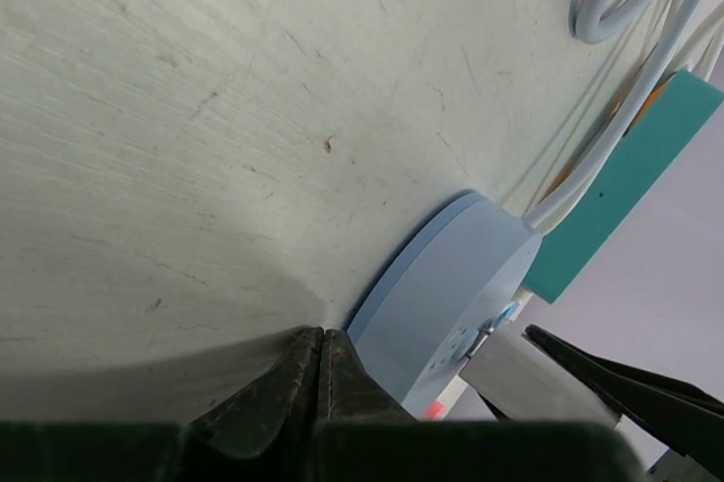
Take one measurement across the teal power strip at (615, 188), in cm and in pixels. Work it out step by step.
Real size ≈ 15.5 cm
Edges: (532, 290), (704, 81)
Apparent size = sqrt((704 - 532)^2 + (290 - 81)^2) = 271 px
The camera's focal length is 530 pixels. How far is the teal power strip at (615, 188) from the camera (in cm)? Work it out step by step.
Distance from the camera = focal length * real size / apparent size = 530 * 15.5 / 271 = 30.3 cm
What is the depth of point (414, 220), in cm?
16.3
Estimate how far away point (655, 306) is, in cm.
77.3
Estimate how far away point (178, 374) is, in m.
0.11
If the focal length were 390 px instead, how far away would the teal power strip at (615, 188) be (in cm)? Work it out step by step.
Distance from the camera = focal length * real size / apparent size = 390 * 15.5 / 271 = 22.3 cm
